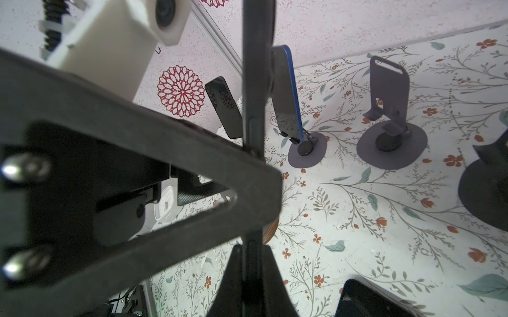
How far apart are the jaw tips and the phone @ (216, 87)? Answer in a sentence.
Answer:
From the end effector fingertips to the phone @ (216, 87) it is 39.3 cm.
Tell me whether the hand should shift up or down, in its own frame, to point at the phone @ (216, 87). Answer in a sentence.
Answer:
In the gripper frame, the vertical direction toward the phone @ (216, 87) is up.
